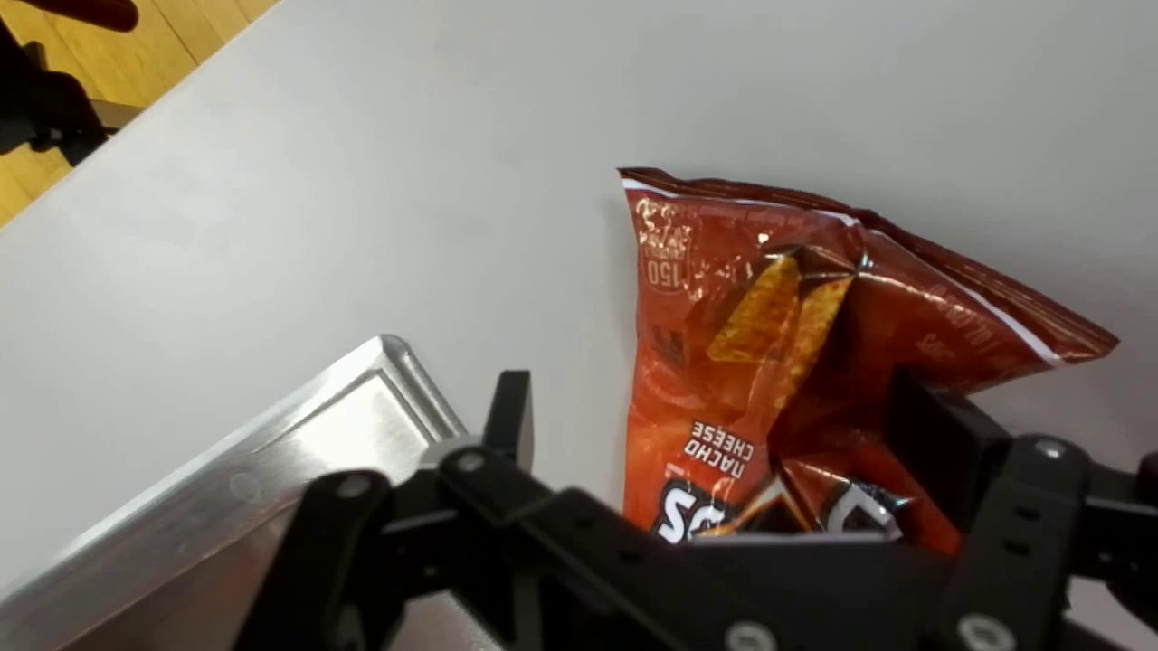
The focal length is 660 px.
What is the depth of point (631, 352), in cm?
23.6
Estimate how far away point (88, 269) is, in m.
0.249
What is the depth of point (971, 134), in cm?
21.0
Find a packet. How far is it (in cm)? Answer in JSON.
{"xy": [802, 299], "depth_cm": 17.9}
